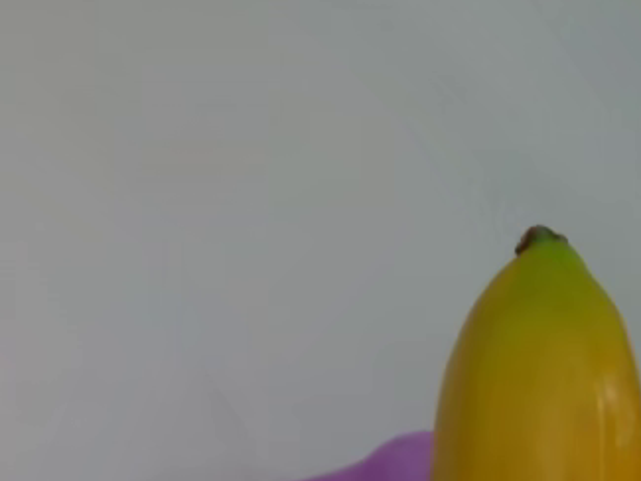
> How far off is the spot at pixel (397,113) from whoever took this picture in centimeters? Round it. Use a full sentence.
Seen from the camera, the spot at pixel (397,113) lies at a depth of 49 centimetres.
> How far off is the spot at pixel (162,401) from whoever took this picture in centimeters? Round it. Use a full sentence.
Seen from the camera, the spot at pixel (162,401) lies at a depth of 34 centimetres.
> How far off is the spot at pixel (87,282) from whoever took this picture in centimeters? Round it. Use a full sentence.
Seen from the camera, the spot at pixel (87,282) lies at a depth of 36 centimetres.
